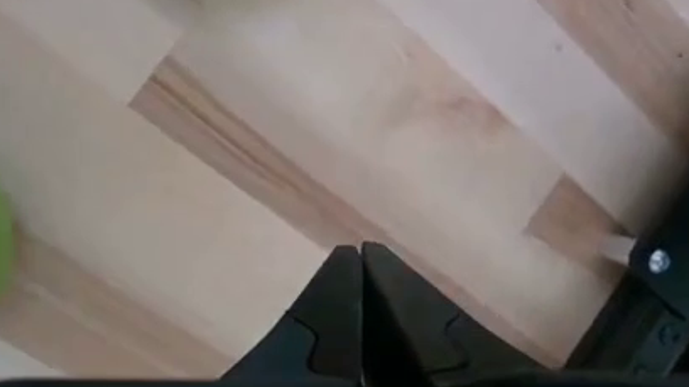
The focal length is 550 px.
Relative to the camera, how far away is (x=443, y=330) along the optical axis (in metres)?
0.072

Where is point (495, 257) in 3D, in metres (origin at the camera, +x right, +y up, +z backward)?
(0.062, -0.027, -0.236)

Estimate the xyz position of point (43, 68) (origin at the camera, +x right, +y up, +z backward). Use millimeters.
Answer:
(-98, 41, -170)

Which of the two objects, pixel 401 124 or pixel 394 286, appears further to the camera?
pixel 401 124

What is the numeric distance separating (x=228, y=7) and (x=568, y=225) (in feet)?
0.548

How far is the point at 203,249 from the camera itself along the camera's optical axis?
0.643ft

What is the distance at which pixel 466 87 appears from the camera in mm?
221

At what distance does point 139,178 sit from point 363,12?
0.332ft

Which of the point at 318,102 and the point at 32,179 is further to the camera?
the point at 318,102

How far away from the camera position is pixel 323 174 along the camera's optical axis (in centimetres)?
20.7

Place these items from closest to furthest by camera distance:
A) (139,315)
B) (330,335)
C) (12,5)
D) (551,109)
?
(330,335) < (12,5) < (139,315) < (551,109)

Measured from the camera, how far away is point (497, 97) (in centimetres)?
22.6

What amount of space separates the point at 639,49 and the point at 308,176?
0.156m

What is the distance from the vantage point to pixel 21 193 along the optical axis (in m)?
0.173

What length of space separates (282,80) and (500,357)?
150mm

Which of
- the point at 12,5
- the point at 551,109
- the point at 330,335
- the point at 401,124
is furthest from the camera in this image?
the point at 551,109

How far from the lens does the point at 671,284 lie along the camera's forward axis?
235 mm

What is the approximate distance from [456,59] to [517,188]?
5.9 cm

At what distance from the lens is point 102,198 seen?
0.597 feet

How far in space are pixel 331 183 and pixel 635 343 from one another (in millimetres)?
142

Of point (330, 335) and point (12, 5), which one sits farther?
point (12, 5)

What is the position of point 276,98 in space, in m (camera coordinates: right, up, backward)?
(-0.025, 0.034, -0.197)

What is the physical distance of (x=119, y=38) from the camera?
177mm
